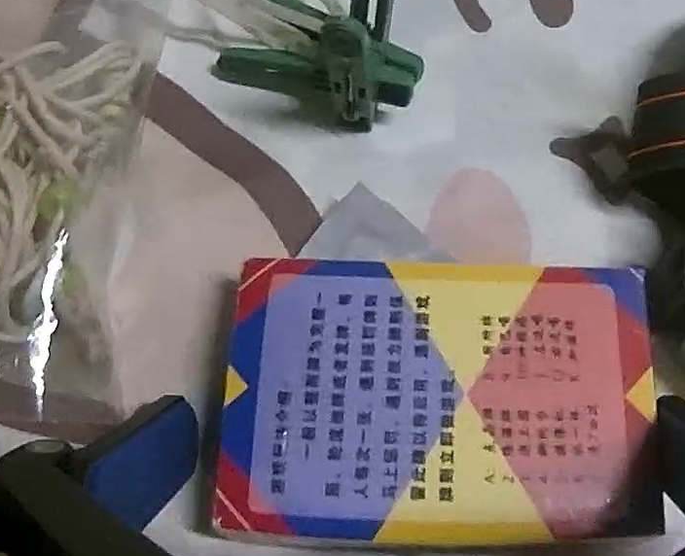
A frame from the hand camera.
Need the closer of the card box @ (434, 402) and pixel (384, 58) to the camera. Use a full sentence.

In this photo, of the card box @ (434, 402) and pixel (384, 58), the one closer to the camera is the card box @ (434, 402).

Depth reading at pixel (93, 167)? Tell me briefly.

Pixel (93, 167) has a depth from the camera of 6.2 in.

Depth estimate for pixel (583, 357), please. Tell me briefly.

The photo places pixel (583, 357) at a depth of 5.4 in.

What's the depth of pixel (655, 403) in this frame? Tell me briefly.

The z-distance from the camera to pixel (655, 403) is 5.3 in.

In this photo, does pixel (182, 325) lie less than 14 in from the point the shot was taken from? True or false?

True

